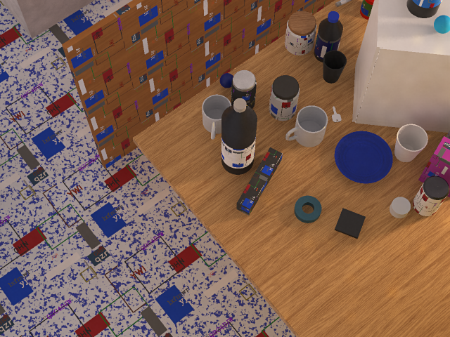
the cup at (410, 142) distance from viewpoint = 2.09 m
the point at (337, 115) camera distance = 2.14 m
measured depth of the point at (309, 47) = 2.20 m
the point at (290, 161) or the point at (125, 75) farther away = the point at (125, 75)
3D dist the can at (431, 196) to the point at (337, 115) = 0.37 m
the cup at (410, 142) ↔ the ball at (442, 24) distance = 0.41 m
